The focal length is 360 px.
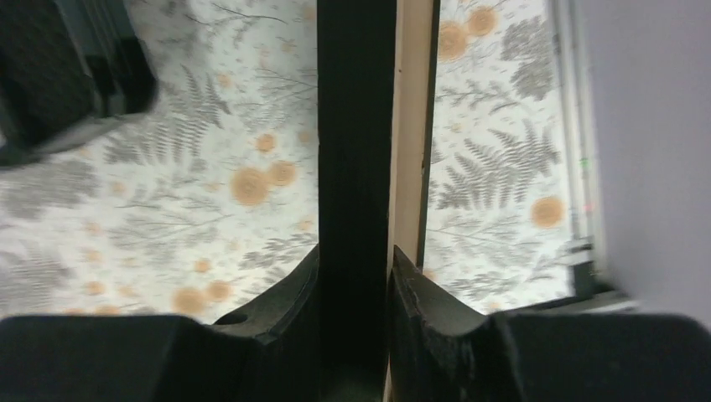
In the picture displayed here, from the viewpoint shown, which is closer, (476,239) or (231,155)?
(231,155)

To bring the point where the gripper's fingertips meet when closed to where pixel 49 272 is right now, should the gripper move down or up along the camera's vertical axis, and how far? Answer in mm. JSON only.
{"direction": "down", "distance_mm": 65}

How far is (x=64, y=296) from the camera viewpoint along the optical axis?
17.80 inches

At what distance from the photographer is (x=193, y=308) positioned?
463 millimetres

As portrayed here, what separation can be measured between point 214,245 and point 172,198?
7.5cm

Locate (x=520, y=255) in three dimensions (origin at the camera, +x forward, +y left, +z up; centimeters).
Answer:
(46.2, -20.6, -6.4)

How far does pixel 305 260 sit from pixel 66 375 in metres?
0.09

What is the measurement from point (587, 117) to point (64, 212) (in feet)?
2.08

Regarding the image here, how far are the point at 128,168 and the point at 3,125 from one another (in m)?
0.11

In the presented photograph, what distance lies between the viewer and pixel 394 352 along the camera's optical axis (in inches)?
4.15

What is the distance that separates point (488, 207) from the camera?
1.459 feet

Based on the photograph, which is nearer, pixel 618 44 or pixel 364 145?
pixel 364 145

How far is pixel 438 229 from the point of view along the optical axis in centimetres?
45.0

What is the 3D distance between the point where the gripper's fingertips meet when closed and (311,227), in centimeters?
29.9

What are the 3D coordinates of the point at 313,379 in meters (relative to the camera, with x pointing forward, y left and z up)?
(0.094, 0.012, -0.045)

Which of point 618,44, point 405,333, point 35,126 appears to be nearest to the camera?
point 405,333

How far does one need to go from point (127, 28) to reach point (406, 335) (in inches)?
10.42

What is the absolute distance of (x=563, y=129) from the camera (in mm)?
427

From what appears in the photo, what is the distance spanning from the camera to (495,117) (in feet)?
1.37

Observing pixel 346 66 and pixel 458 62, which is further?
pixel 458 62

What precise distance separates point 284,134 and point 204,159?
0.10 metres

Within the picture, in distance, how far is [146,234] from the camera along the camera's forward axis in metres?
0.44

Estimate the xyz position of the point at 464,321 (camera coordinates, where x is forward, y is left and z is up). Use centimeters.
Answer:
(6.9, -2.0, -2.2)

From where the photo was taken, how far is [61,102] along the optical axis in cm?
33.2

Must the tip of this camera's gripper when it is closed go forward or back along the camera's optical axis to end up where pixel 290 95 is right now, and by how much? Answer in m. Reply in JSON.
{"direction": "forward", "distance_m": 0.255}

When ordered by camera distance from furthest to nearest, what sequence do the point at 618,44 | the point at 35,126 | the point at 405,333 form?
the point at 618,44 > the point at 35,126 > the point at 405,333

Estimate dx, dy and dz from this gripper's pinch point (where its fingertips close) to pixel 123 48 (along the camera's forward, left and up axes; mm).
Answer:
(82, 151, 120)
